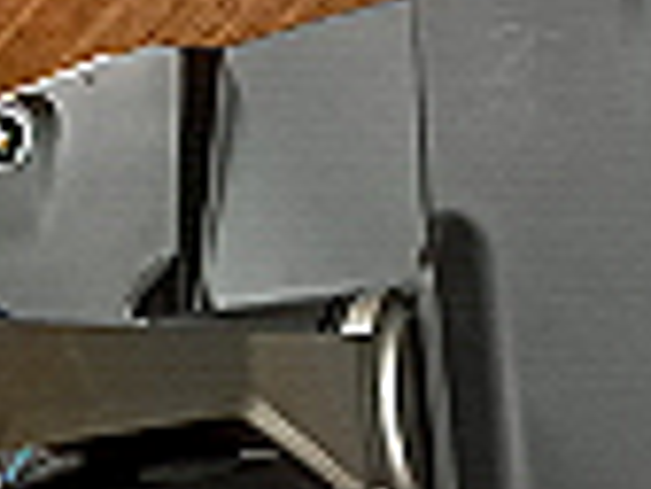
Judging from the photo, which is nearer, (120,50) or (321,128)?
(321,128)

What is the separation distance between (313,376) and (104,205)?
295 mm

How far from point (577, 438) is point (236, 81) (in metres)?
0.383

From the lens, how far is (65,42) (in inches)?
37.69

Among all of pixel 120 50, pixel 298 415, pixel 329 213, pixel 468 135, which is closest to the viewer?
pixel 298 415

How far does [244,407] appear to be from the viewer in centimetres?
27.5

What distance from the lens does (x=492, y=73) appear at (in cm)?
43.5

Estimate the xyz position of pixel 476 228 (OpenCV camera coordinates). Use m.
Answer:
(0.089, -0.009, 0.409)

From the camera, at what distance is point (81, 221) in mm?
557

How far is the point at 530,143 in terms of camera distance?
413 millimetres

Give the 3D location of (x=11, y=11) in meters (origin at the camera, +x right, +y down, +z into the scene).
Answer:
(-0.440, -0.326, 1.009)

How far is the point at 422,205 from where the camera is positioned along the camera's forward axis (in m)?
0.452

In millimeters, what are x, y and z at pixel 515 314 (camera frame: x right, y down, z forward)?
(105, 39, 385)

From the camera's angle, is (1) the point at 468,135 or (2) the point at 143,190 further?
(2) the point at 143,190

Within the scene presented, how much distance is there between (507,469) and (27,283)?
1.313 ft

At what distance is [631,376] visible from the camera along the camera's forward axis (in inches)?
14.21

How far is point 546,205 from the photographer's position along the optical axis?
39.9cm

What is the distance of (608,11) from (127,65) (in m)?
0.366

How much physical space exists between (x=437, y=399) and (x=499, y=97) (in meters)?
0.186

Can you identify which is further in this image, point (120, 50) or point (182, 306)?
point (120, 50)

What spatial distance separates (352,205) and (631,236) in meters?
0.184

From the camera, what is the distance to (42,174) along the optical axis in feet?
1.928

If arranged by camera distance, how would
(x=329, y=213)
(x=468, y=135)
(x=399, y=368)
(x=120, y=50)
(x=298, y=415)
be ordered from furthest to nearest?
(x=120, y=50) → (x=329, y=213) → (x=468, y=135) → (x=399, y=368) → (x=298, y=415)
